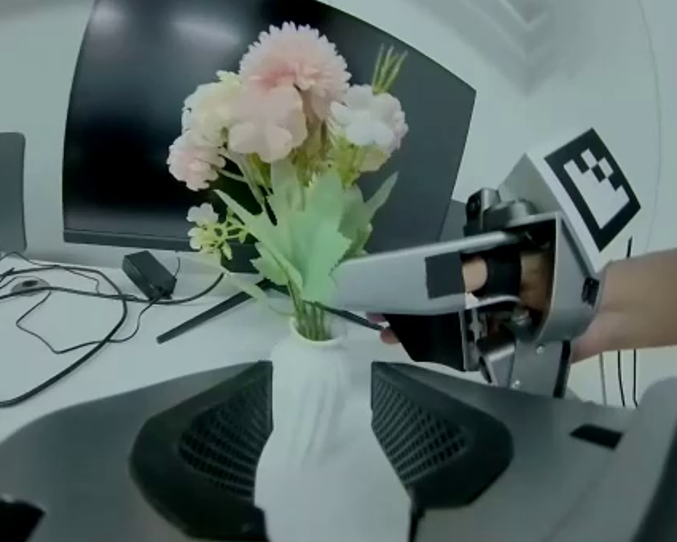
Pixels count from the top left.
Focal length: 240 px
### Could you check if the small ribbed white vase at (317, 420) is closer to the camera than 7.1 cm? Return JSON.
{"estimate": false}

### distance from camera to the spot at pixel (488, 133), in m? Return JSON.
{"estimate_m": 0.685}

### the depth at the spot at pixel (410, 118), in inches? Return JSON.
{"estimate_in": 12.8}

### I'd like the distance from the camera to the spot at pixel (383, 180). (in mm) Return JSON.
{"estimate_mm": 353}

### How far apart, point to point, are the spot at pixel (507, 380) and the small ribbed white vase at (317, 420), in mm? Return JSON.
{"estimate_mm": 117}

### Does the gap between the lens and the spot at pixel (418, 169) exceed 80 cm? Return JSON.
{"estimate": false}

